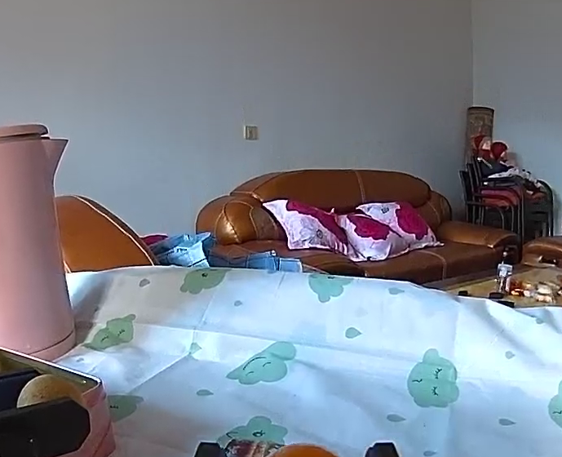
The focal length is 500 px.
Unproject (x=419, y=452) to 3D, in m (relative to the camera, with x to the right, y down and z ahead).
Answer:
(0.090, 0.142, 0.291)

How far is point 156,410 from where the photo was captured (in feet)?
1.142

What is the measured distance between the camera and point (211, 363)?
438mm

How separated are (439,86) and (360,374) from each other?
14.132ft

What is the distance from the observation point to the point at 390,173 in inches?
142.55

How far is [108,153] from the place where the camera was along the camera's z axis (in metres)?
2.608

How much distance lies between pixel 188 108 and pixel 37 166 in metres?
2.540

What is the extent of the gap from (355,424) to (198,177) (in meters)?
2.710

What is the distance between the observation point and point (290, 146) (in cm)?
333.7

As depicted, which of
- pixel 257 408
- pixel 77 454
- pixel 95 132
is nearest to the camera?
pixel 77 454

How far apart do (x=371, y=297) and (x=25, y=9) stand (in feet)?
8.505

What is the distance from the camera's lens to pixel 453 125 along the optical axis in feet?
14.402

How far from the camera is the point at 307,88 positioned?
133.06 inches

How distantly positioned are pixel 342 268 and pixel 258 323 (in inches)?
77.01

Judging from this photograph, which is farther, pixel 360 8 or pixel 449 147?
pixel 449 147

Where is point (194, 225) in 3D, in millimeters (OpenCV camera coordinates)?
(-510, -24, 2949)

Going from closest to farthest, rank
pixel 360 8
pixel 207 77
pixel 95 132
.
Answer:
pixel 95 132 → pixel 207 77 → pixel 360 8

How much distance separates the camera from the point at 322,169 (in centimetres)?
350.8

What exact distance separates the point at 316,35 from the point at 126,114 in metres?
1.502

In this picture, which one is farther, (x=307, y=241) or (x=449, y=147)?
(x=449, y=147)

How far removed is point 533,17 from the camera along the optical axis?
397.1 cm

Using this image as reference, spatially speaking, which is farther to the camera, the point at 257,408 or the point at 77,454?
the point at 257,408

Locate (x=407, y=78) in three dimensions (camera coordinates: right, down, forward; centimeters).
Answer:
(103.1, -128.2, 398.4)
